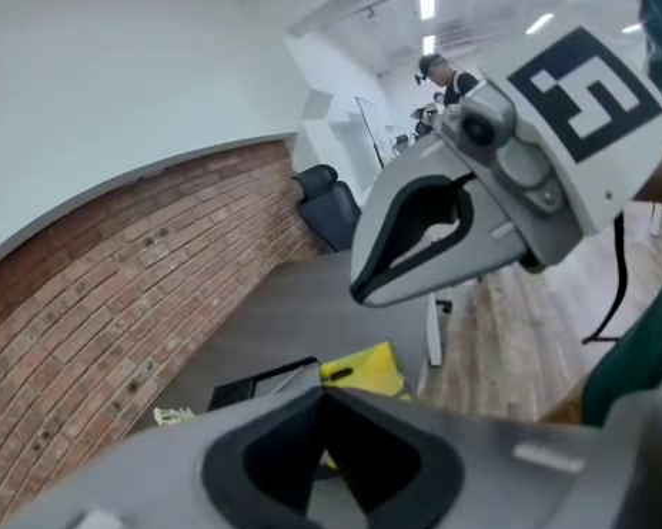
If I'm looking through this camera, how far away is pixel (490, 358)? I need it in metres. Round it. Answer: About 0.97 m from the camera.
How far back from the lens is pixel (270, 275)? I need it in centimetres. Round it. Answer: That's 109 cm.
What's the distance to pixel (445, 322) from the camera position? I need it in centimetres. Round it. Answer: Maybe 130 cm.
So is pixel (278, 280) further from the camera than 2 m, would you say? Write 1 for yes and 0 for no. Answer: 0
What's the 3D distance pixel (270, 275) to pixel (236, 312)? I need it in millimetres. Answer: My estimate is 283 mm.
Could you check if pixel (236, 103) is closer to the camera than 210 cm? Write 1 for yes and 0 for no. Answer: 1
